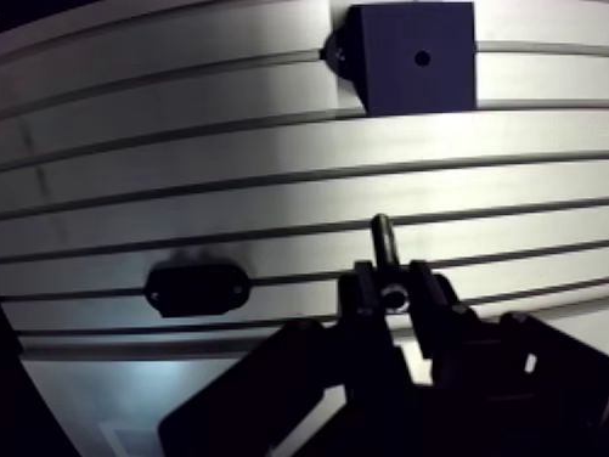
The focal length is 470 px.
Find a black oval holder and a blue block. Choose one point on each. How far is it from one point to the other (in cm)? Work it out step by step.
Black oval holder: pixel (198, 288), depth ≈ 42.5 cm
Blue block: pixel (385, 74), depth ≈ 28.2 cm
Offset across the image ≈ 21.5 cm
Depth offset = 42.5 - 28.2 = 14.3 cm
Distance = sqrt(offset across the image^2 + depth offset^2) = sqrt(21.5^2 + 14.3^2) = 25.8 cm
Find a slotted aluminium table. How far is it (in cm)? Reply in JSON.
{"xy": [548, 158], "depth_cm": 38.4}
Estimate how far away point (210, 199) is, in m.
0.40
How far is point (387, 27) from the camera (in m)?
0.27
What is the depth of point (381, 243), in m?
0.19
